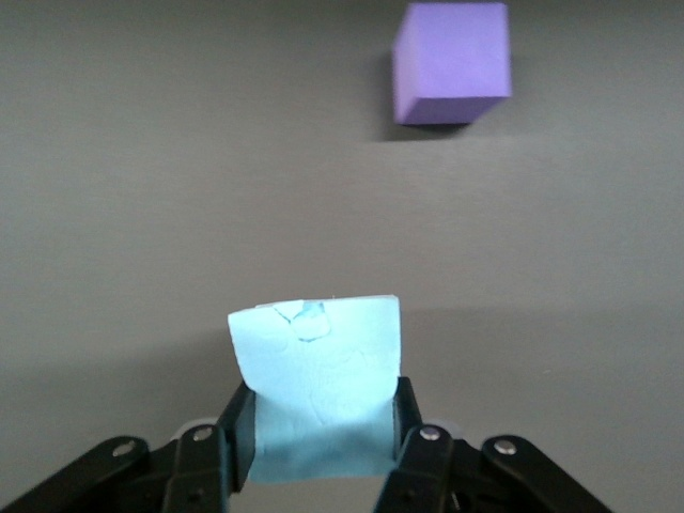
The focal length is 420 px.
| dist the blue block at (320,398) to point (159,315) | 21.0 cm. |
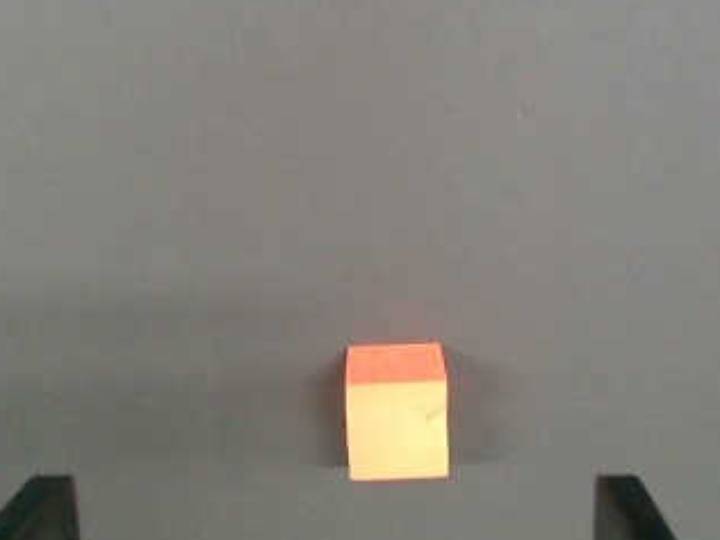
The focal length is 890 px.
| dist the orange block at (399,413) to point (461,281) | 9.5 cm. |
